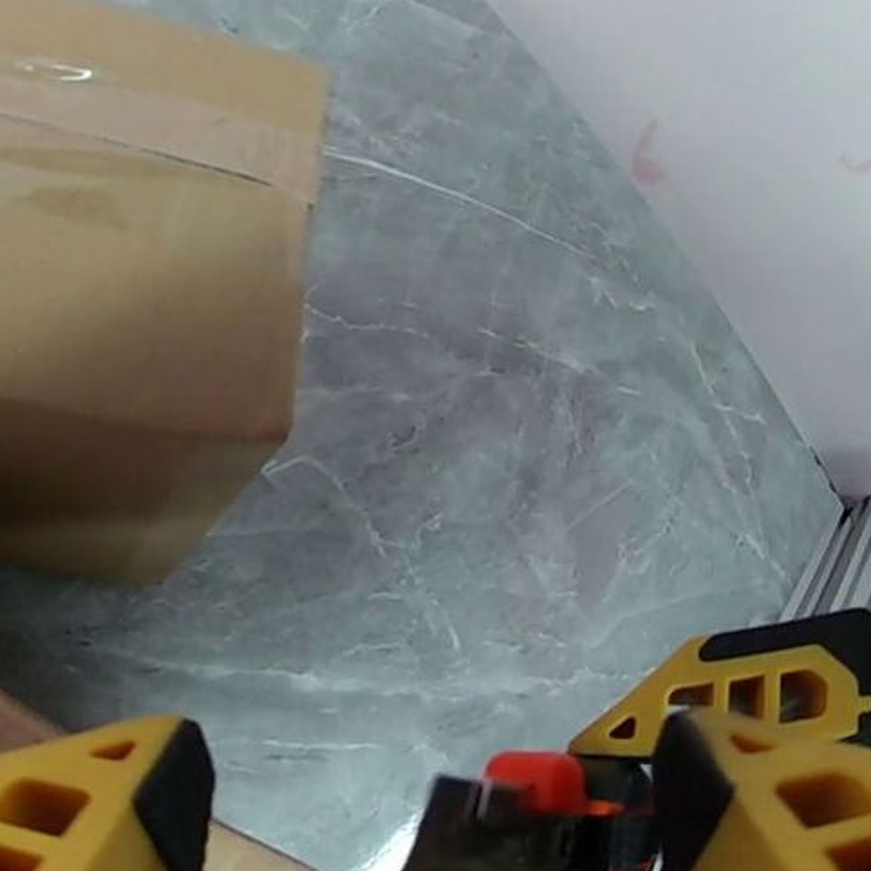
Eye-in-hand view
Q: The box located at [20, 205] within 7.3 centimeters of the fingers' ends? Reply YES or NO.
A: NO
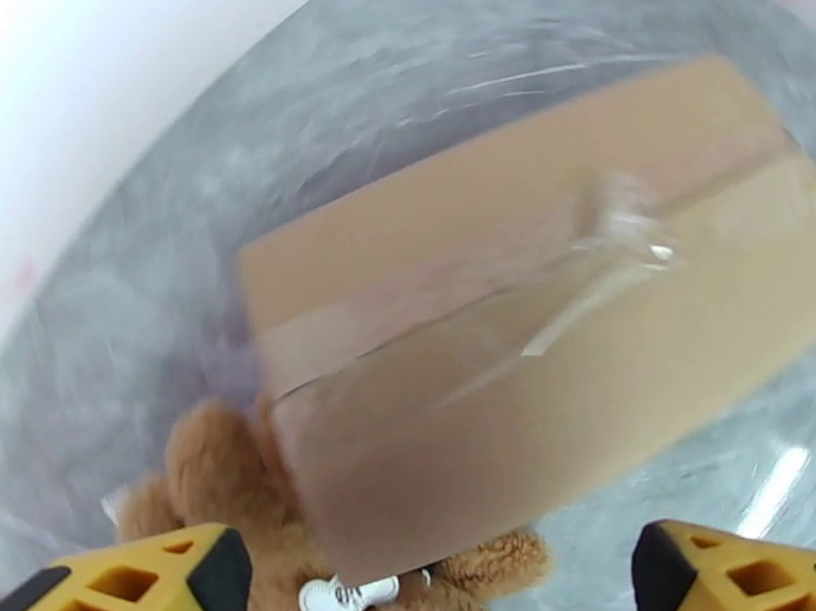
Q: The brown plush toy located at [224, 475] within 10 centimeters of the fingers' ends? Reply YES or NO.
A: NO
